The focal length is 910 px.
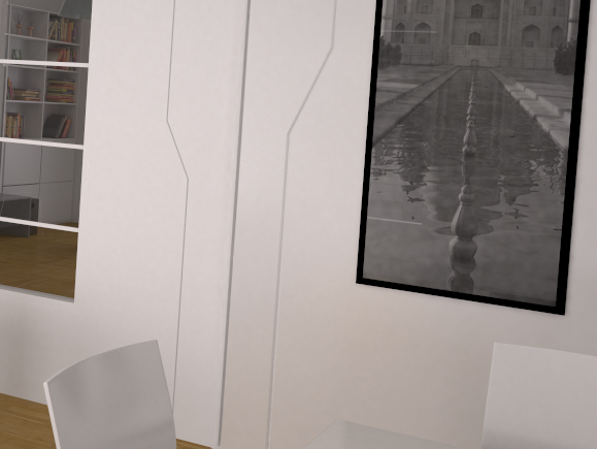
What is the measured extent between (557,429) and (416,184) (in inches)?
48.4

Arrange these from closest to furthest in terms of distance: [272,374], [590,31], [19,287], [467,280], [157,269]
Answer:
1. [590,31]
2. [467,280]
3. [272,374]
4. [157,269]
5. [19,287]

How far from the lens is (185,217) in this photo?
13.8ft

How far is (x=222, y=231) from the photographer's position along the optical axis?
4.13 meters

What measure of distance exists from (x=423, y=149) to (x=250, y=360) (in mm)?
1168

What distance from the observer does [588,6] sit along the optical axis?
130 inches

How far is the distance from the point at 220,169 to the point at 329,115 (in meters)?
0.65

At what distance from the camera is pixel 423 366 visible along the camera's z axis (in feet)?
12.1

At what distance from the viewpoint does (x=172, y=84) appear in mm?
4156

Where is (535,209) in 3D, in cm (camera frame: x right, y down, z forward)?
(86, -6, 344)

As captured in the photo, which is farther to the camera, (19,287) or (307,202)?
(19,287)

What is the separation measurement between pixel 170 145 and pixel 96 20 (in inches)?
28.7

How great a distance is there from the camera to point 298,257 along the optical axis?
3824 millimetres

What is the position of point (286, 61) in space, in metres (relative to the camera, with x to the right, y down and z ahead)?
(-0.05, -0.68, 3.76)

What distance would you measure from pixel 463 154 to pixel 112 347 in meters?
1.95

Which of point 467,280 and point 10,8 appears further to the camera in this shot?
point 10,8

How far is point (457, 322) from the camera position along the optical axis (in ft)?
11.8

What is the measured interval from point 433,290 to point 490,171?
51 cm

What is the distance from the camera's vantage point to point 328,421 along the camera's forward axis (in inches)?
151

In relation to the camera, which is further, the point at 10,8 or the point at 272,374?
the point at 10,8

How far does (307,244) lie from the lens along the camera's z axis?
150 inches

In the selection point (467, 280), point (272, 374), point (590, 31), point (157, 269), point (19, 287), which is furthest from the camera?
point (19, 287)

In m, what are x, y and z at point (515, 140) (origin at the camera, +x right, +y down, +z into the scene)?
(0.79, -0.31, 3.45)
